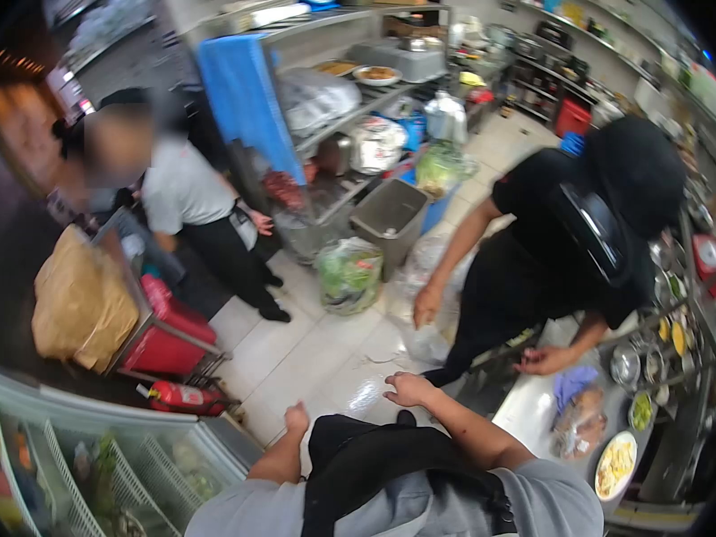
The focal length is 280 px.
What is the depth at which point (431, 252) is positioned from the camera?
142.0cm

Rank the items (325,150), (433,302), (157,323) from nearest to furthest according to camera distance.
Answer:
(433,302), (157,323), (325,150)

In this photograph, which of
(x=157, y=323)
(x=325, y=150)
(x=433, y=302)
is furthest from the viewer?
(x=325, y=150)

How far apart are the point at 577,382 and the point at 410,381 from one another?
0.578 m

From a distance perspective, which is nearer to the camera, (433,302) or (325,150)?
(433,302)

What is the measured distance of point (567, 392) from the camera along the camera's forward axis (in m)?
0.604

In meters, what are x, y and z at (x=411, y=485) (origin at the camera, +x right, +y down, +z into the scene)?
(0.064, 0.245, 0.237)

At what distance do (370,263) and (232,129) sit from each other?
3.047ft

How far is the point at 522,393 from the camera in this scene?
65.7 centimetres

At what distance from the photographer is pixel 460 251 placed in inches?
27.91

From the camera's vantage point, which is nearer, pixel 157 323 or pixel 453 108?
pixel 157 323

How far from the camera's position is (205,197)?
2.433ft

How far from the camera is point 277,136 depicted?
2.694ft

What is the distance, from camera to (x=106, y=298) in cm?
69.1

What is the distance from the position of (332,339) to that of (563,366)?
1271 mm

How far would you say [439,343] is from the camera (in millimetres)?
1410

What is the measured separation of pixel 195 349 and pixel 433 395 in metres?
1.347

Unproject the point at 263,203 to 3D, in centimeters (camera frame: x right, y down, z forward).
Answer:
(-52.1, -36.1, 143.4)

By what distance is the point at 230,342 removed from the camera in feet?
5.124

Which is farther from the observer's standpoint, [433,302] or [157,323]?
[157,323]

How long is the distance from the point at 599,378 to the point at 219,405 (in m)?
1.683

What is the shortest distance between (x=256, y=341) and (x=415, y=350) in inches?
37.71

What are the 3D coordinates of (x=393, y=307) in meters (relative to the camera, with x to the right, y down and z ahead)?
(0.212, 0.233, 1.622)
